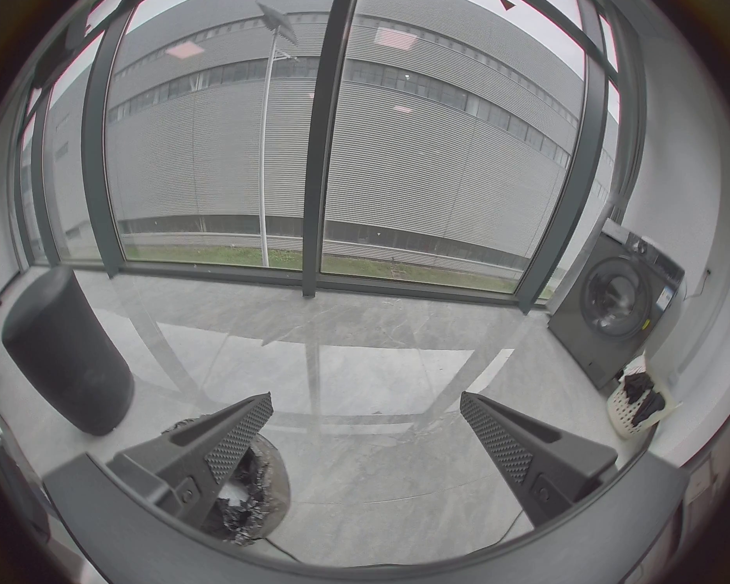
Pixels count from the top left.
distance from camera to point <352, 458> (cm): 44.5
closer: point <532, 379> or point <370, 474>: point <370, 474>
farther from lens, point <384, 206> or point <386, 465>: point <384, 206>
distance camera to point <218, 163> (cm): 70.7
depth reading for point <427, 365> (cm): 75.5
